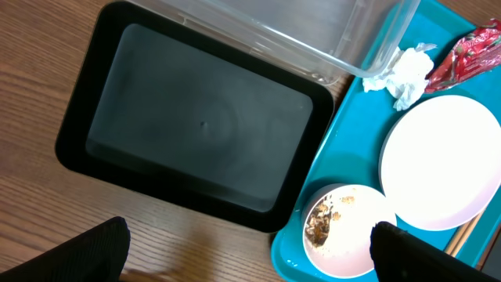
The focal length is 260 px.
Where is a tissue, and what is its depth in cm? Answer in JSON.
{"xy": [402, 77], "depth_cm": 31.2}
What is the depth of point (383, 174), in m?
0.34
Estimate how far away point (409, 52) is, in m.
0.31
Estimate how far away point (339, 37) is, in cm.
32.5
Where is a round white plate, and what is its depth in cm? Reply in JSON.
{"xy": [441, 160], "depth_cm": 35.7}
